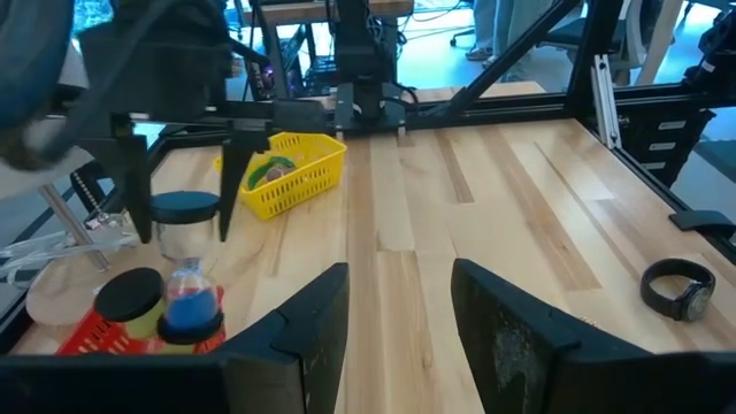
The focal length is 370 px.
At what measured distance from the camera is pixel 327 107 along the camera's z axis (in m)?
0.759

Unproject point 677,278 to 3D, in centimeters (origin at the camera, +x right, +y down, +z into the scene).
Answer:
(30.5, 6.8, 36.5)

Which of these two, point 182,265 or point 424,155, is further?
point 424,155

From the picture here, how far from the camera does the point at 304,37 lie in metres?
2.890

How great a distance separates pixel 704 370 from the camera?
35 millimetres

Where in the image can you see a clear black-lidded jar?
(182, 235)

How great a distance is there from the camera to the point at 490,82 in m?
0.605

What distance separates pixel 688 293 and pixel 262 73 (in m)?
2.406

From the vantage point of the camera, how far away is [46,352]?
0.350m

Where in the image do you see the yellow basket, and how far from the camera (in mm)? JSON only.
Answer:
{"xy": [312, 173], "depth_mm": 489}

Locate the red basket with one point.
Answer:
(86,335)

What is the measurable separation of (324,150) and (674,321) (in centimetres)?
44.4

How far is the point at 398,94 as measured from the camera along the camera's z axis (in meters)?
0.661

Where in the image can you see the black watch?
(679, 289)

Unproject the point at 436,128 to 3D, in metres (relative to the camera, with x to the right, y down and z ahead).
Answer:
(0.116, -0.144, 0.653)

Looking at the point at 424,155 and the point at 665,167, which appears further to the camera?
the point at 665,167

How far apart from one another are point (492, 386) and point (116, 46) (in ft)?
0.637

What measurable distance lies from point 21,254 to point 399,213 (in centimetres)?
41.1

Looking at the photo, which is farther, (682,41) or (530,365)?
(682,41)

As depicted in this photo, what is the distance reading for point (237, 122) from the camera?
23.8 centimetres

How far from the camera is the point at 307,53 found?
9.781ft
